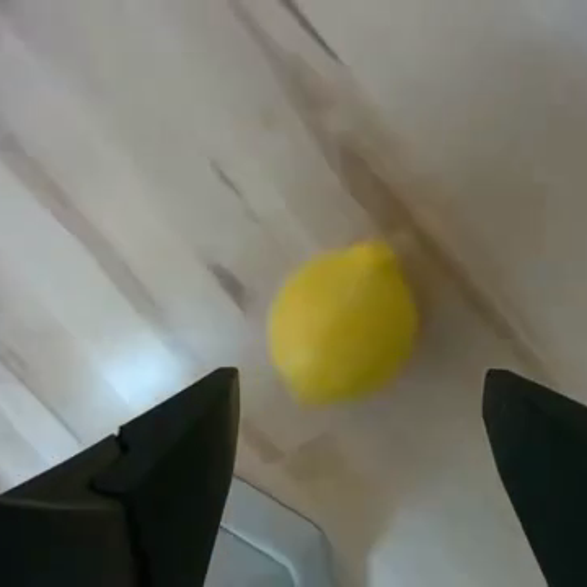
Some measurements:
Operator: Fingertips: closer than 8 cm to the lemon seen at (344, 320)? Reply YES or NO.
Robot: YES.
